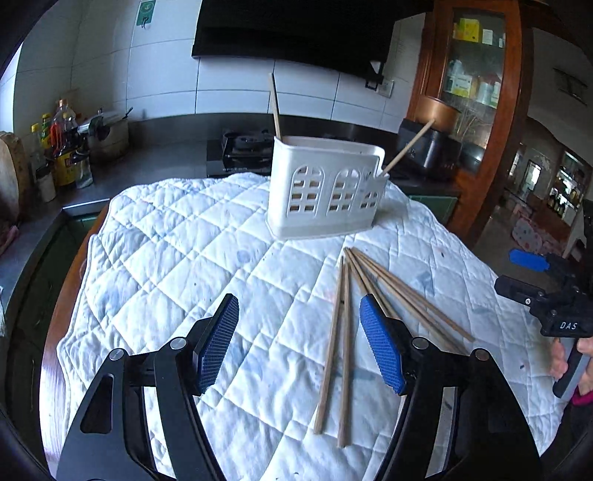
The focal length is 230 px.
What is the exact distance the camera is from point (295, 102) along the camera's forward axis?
0.94 meters

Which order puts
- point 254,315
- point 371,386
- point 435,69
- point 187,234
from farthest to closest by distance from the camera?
point 435,69
point 187,234
point 254,315
point 371,386

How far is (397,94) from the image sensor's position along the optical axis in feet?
3.47

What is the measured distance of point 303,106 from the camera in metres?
0.97

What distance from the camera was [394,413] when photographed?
0.513 ft

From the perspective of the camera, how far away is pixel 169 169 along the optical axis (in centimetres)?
57.7

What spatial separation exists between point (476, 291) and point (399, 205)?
290 millimetres

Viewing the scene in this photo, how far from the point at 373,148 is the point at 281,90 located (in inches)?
29.80

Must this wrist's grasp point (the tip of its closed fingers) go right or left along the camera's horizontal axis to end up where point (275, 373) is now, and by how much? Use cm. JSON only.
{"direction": "left", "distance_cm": 2.1}

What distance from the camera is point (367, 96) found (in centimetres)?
102.3

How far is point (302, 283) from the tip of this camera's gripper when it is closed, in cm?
15.6

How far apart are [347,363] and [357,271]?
13.7 centimetres

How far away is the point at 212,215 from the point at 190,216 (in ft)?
0.13

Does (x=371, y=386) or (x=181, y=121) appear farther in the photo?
(x=181, y=121)

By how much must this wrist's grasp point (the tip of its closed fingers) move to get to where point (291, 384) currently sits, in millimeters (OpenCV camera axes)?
(-7, 97, 48)

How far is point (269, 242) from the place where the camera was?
0.34 m

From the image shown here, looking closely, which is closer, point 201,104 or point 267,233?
point 267,233

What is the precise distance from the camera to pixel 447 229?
3.481ft

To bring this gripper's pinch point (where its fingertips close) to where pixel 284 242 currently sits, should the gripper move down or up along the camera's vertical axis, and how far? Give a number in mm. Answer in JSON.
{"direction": "up", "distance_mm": 31}

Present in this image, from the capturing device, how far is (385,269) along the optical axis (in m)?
0.32

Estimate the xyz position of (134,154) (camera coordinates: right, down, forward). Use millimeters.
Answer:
(-640, -331, 674)

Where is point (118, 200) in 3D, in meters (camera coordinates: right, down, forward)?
(-0.387, -0.084, 0.371)

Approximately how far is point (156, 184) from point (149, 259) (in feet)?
0.85

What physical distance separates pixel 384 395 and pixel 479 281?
319 millimetres

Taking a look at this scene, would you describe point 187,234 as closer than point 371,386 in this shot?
No

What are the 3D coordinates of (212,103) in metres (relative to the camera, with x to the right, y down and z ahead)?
(-0.376, -0.593, 0.817)

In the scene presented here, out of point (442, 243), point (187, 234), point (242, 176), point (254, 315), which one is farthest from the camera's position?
point (242, 176)
